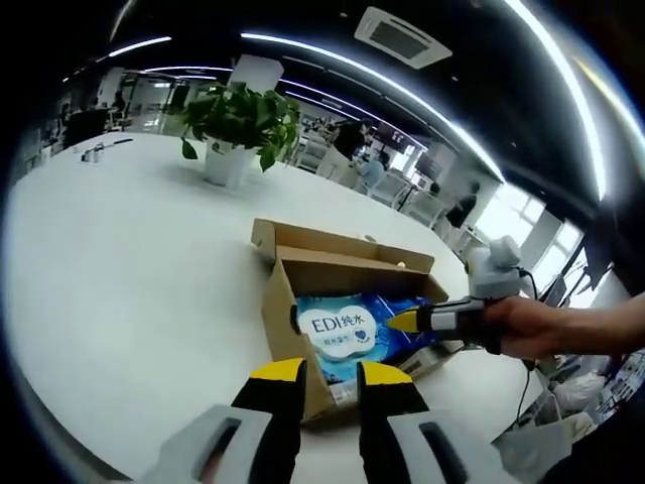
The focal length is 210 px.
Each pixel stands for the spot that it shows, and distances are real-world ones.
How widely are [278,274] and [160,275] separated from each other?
17.9 centimetres

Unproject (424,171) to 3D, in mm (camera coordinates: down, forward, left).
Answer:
(-1535, 3149, -1577)

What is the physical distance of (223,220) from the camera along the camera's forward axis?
38.4 cm

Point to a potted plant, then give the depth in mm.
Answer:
(239,126), 374 mm

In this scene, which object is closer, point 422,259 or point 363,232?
point 422,259

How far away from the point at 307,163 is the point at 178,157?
254.6cm

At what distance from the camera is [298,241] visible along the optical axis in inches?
15.17

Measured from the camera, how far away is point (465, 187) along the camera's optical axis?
4.433 m

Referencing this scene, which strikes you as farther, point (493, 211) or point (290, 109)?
point (493, 211)

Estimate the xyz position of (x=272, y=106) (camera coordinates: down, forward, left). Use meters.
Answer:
(-0.354, 0.375, 0.136)

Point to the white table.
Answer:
[122,272]

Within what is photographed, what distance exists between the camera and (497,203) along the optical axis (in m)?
3.599

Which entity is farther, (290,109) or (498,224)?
(498,224)

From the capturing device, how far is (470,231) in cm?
366.4

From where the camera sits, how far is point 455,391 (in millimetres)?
273

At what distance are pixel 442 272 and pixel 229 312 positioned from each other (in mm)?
717

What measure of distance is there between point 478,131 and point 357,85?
2.881m

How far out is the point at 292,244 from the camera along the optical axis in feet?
1.247

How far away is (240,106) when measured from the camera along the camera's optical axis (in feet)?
1.169
